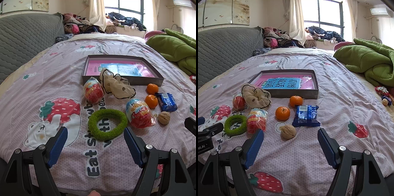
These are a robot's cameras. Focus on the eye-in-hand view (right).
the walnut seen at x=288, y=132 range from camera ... 7.4 inches.
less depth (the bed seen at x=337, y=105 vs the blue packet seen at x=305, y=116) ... The blue packet.
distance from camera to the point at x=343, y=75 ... 20.3 inches.
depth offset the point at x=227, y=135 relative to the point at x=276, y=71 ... -12.7 inches.
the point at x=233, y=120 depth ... 8.8 inches.
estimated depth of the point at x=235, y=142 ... 6.7 inches.
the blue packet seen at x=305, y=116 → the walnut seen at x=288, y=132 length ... 2.4 inches.
